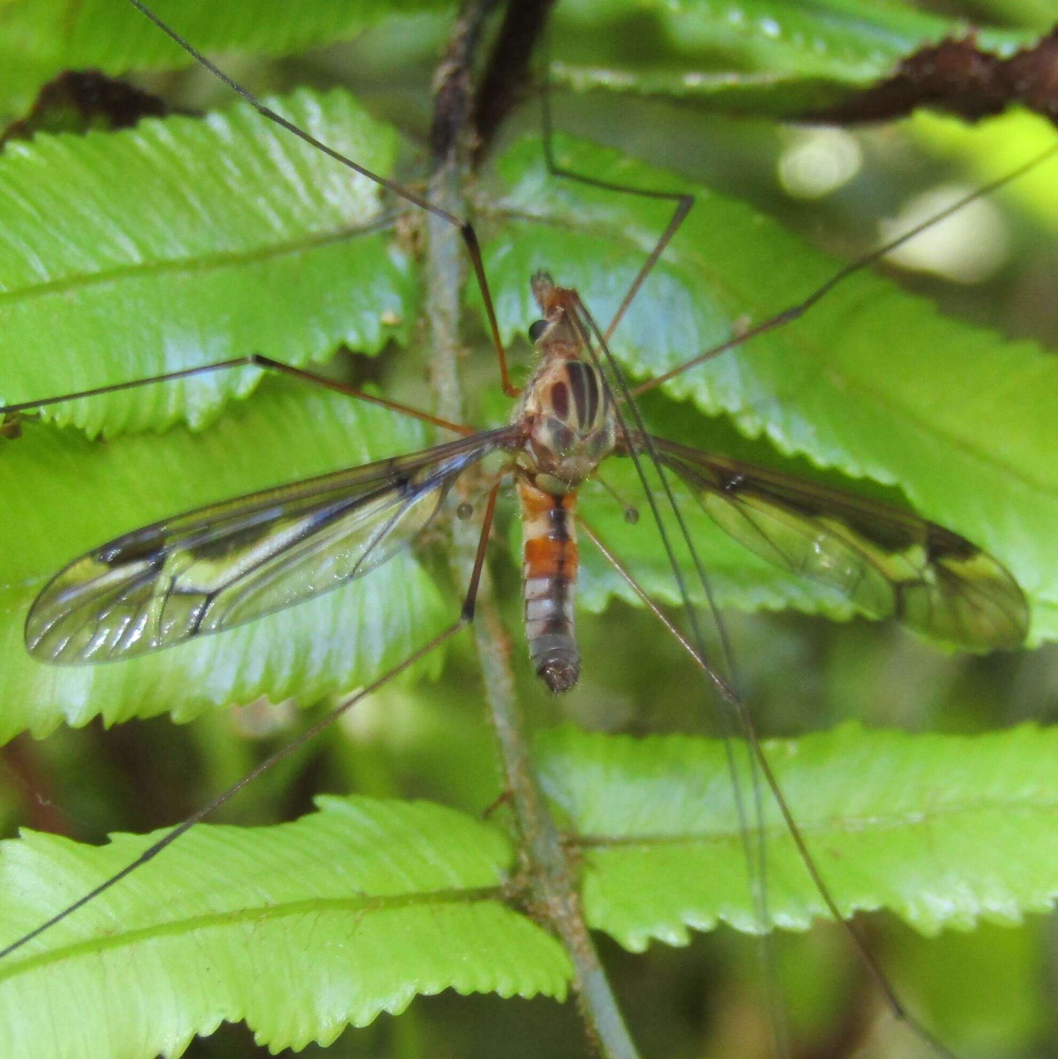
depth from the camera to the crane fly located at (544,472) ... 6.4 cm
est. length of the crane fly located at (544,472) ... 3.6 cm
